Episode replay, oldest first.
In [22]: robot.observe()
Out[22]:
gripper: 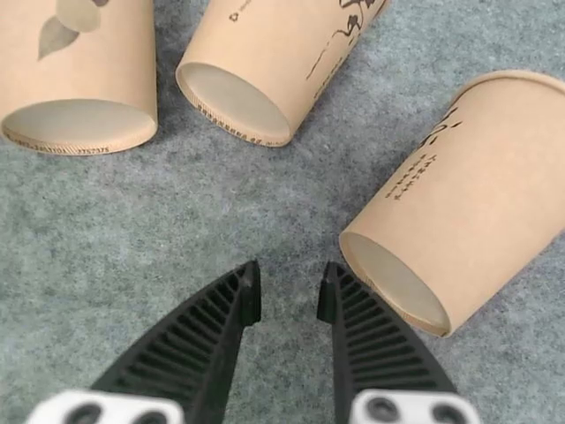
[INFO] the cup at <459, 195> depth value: 13.4cm
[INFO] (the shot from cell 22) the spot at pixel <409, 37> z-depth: 22.2cm
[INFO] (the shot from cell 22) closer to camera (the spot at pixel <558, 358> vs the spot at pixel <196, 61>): the spot at pixel <196, 61>
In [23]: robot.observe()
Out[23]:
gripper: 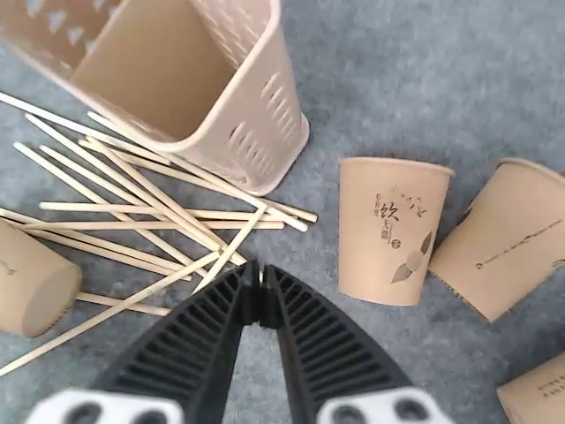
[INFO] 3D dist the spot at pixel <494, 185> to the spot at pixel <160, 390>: 23.8cm
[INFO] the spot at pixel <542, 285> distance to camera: 28.2cm
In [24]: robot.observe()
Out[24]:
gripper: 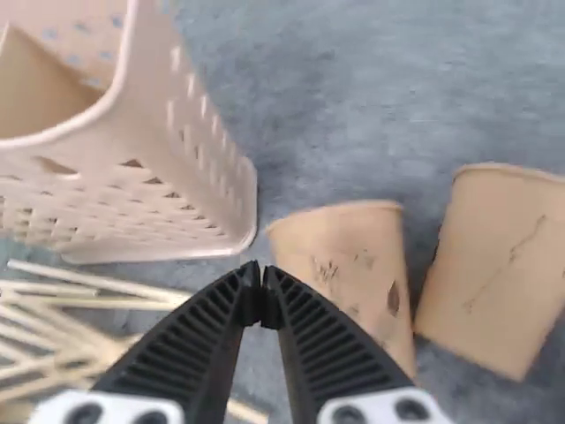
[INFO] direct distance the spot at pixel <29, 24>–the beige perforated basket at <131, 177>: 10.7cm
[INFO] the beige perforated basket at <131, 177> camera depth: 15.4cm
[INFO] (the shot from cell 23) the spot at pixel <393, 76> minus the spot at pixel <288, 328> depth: 21.1cm
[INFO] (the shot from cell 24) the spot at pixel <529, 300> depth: 16.6cm
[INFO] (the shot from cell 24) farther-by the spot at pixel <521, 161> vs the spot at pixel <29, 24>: 4.7cm
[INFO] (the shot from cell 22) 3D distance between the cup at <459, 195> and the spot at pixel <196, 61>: 10.0cm
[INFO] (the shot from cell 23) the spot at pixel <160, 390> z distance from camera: 8.2cm
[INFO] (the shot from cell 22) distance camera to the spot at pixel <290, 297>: 16.4cm
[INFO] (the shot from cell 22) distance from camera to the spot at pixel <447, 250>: 12.8cm
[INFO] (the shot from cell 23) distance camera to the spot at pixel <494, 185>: 25.1cm
